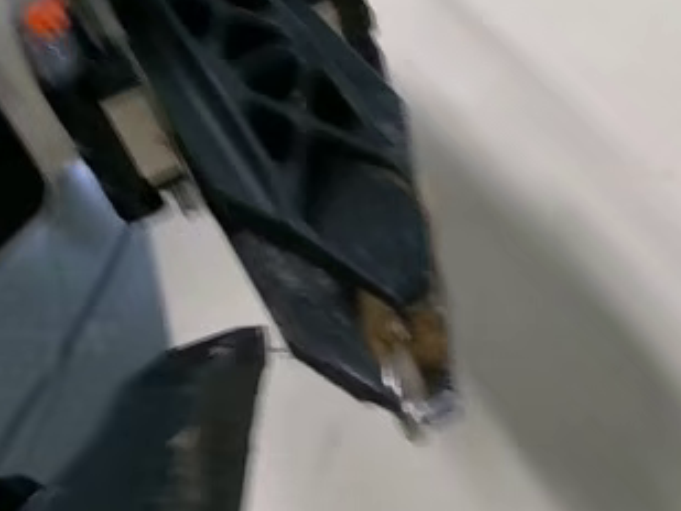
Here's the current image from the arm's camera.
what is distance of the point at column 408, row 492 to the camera Maybe 8.8 in.
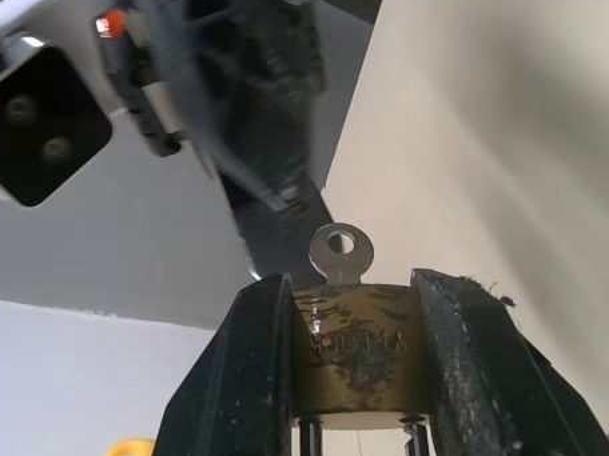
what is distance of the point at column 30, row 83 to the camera Maybe 5.6 in.
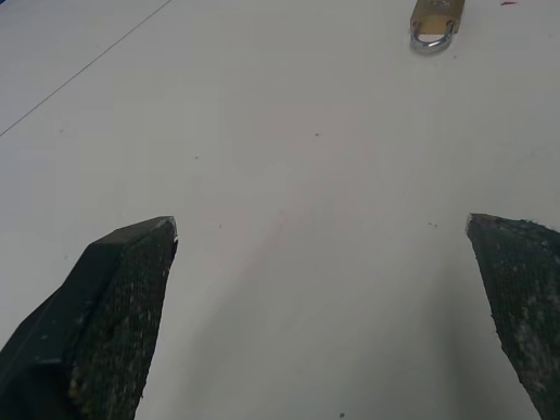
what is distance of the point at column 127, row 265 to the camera Maybe 2.9 in.
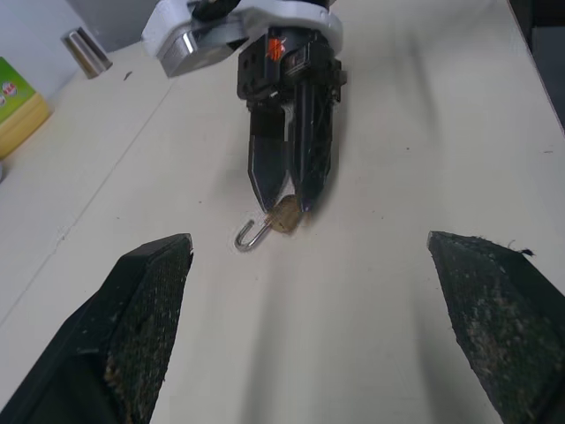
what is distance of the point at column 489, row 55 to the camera Maybe 9.9 in.
